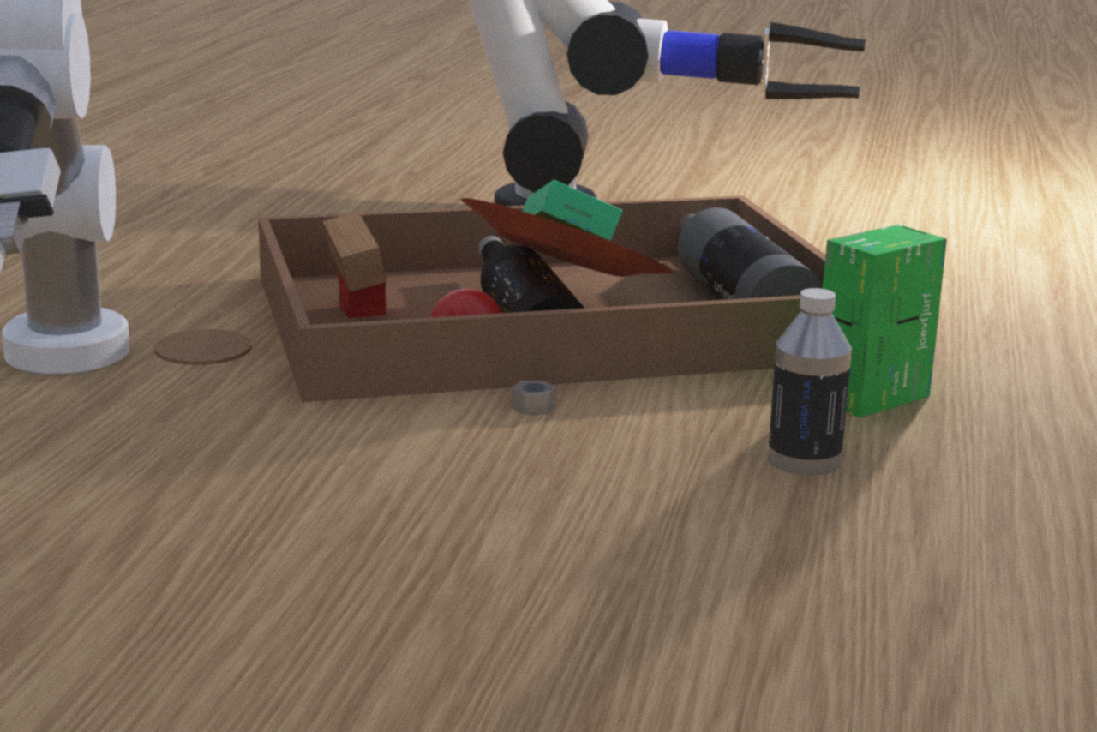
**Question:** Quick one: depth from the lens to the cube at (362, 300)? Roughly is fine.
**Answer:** 6 ft

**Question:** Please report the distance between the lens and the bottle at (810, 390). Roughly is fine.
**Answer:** 5 ft

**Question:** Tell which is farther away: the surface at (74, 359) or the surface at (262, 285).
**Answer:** The surface at (262, 285)

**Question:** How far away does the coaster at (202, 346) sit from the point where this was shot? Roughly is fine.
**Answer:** 6 ft

